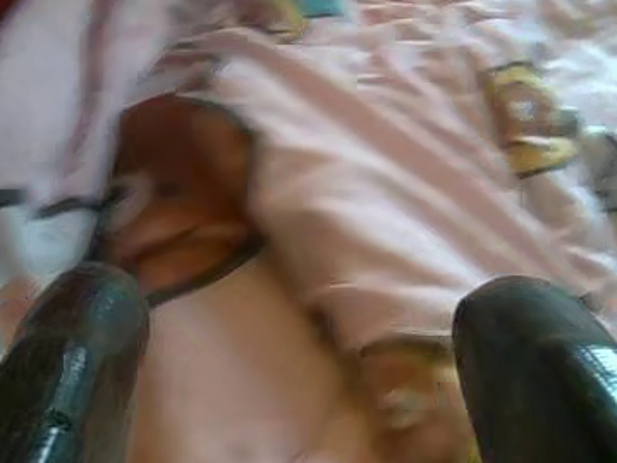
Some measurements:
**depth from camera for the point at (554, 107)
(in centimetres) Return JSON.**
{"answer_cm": 41.0}

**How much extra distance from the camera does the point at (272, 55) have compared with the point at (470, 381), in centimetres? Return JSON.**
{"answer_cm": 29.3}

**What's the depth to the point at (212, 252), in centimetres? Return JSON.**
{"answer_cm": 30.7}

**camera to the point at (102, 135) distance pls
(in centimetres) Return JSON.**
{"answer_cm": 35.4}

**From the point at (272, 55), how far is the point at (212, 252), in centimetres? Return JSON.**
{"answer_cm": 14.0}

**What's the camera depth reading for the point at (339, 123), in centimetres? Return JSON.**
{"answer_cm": 35.8}

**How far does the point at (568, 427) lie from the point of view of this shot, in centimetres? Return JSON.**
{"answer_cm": 7.0}

